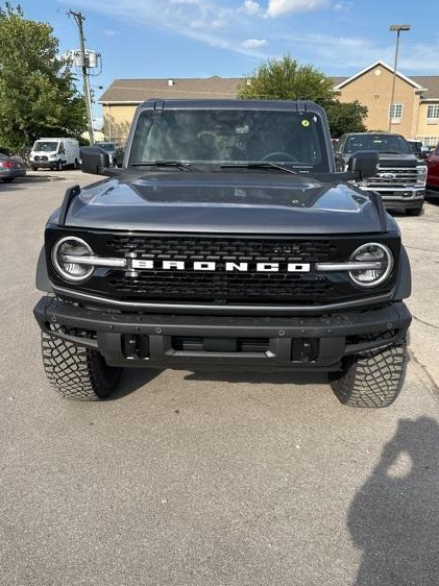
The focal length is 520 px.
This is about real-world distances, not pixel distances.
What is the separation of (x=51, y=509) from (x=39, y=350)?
1996 millimetres

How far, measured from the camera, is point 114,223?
2.53 m

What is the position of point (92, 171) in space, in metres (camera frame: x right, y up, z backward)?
(-1.00, 0.96, -4.14)

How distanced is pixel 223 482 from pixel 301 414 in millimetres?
824

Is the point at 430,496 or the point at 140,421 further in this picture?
the point at 140,421

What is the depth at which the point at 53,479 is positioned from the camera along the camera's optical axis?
8.81 feet

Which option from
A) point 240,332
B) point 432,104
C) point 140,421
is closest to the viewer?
point 240,332

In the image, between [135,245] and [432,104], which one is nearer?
[135,245]

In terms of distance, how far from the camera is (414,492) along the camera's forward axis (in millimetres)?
2570

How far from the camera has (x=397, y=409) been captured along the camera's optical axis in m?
3.35

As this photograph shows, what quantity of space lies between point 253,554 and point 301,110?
330 cm

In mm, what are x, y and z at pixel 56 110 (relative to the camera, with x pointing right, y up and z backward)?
(-10840, 12205, -34999)

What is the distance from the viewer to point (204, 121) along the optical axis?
408 cm

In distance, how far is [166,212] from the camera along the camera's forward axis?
255cm

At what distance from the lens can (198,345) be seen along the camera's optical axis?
2.59 m

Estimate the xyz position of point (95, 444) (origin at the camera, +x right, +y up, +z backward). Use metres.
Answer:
(-0.70, -0.86, -2.97)

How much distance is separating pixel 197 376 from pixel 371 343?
1.46 m

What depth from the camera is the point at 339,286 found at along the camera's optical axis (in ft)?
8.44

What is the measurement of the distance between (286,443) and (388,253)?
1.22m

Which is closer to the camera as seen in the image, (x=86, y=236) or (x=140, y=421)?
(x=86, y=236)

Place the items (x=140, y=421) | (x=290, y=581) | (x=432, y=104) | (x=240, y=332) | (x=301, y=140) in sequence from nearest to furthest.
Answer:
(x=290, y=581) < (x=240, y=332) < (x=140, y=421) < (x=301, y=140) < (x=432, y=104)

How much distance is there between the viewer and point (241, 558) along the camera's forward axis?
218cm

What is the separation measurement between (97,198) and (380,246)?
1.52 metres
